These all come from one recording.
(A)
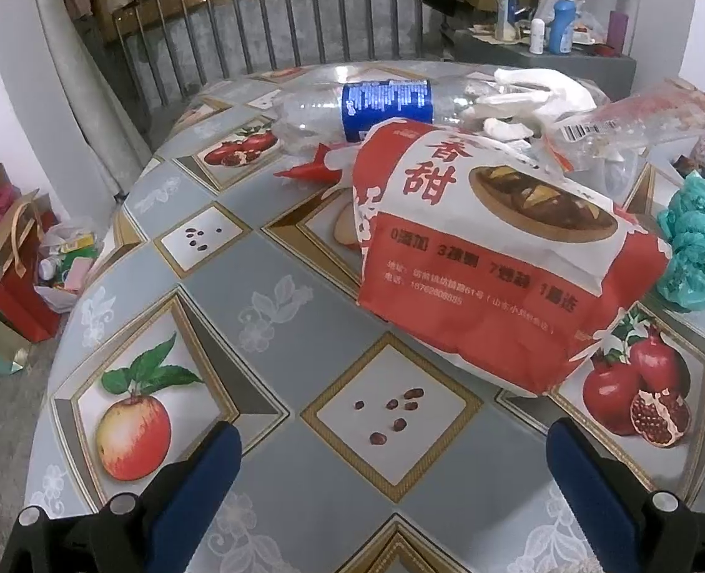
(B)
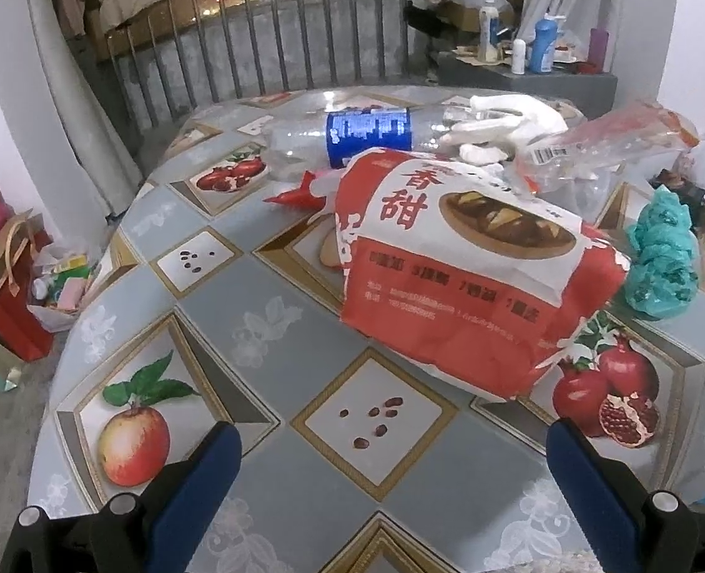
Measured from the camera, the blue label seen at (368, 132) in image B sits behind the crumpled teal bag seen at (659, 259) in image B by 0.116 metres.
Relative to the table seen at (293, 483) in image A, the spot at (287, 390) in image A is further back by 0.036 metres.
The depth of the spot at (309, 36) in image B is 1.981 metres.
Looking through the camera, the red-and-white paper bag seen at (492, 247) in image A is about 0.161 metres away.
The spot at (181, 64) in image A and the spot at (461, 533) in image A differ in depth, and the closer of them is the spot at (461, 533) in image A.
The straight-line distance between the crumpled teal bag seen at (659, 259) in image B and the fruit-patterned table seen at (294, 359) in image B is 0.273 metres.
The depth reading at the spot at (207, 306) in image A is 0.249 metres.
